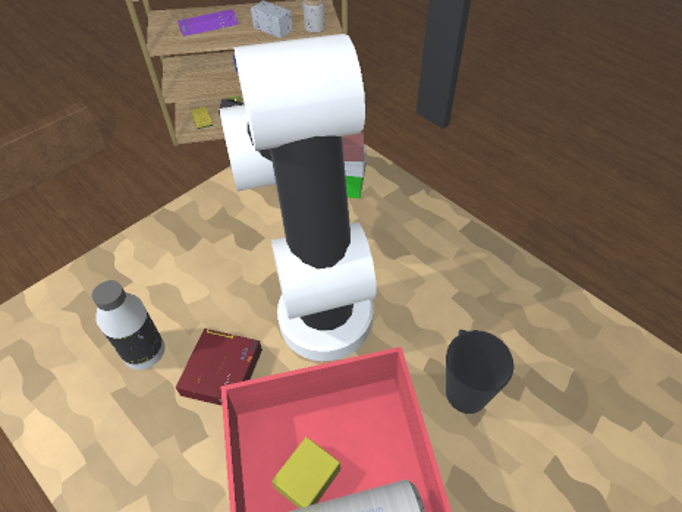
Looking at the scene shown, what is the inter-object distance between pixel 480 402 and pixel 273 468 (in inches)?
9.41

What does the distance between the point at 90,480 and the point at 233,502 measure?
0.624 ft

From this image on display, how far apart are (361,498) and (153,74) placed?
69.22 inches

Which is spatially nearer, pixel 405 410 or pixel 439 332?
pixel 405 410

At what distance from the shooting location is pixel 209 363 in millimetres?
672

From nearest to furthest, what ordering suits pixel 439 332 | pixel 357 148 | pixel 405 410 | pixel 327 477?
pixel 327 477, pixel 405 410, pixel 439 332, pixel 357 148

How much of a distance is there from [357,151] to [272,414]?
391 mm

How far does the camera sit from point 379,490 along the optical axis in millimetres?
537

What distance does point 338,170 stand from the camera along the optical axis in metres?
0.54

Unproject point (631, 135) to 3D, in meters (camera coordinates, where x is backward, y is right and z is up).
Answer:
(-2.195, 1.242, 0.513)

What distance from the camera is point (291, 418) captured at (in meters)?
0.65

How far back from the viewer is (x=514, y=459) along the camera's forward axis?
61.8cm

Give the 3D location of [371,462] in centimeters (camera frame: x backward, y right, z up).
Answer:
(-62.0, 3.6, -23.0)

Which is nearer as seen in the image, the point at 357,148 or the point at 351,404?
the point at 351,404

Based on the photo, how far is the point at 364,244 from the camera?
603mm

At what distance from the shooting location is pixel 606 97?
2.35 m

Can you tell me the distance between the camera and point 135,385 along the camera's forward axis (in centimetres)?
68.7
